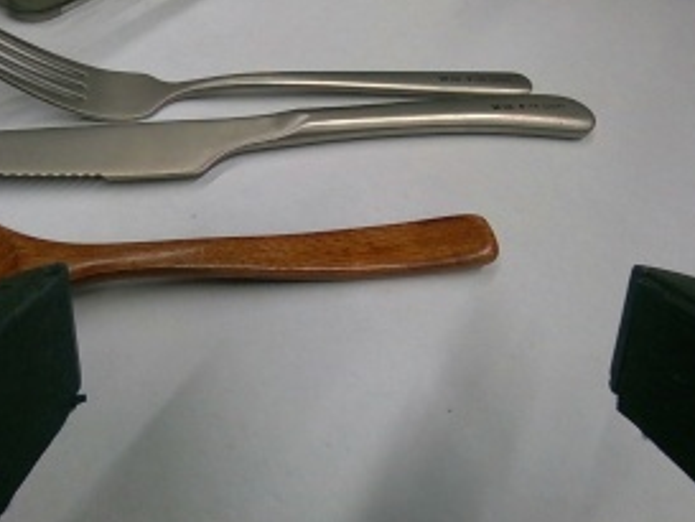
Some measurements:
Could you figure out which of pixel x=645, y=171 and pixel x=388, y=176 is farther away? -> pixel x=645, y=171
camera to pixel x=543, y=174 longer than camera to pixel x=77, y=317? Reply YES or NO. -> YES
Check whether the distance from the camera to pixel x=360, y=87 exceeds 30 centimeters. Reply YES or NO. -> NO
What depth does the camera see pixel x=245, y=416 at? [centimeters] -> about 12 centimeters
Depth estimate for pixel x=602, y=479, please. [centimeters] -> about 12 centimeters
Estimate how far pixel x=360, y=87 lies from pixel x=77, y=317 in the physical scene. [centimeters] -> about 12 centimeters
